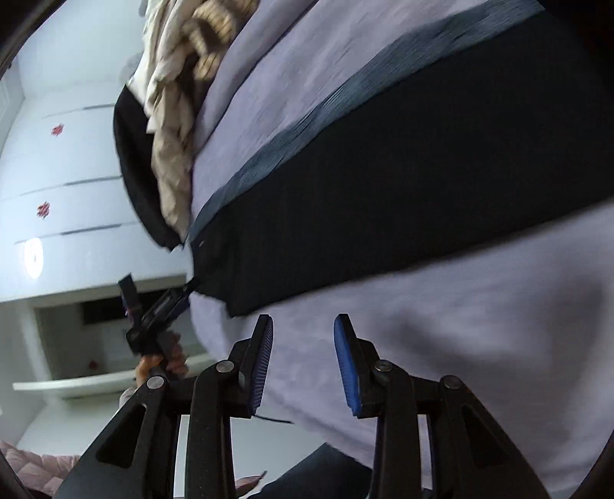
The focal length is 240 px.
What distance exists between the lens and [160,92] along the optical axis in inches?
12.88

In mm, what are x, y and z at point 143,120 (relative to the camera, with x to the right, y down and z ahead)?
(-394, -352, 410)

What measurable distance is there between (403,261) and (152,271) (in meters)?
1.610

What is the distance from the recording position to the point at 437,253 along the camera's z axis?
13.1 cm

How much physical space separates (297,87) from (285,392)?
1.318ft

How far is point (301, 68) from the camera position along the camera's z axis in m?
0.202

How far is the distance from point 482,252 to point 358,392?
11.2cm

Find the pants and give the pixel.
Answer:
(383, 191)

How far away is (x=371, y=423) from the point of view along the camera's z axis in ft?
0.619

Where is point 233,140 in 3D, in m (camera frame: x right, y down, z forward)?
(-0.116, -0.207, 0.352)

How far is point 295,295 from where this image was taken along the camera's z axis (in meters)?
0.254

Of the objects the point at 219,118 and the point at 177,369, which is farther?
the point at 219,118

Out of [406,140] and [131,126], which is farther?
[131,126]

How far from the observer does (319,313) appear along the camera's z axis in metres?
0.236

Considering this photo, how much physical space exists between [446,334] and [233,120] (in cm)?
42.5

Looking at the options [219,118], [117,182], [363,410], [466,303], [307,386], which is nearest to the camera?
[363,410]

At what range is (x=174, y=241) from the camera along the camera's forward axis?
647 mm

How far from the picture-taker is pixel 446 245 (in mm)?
125
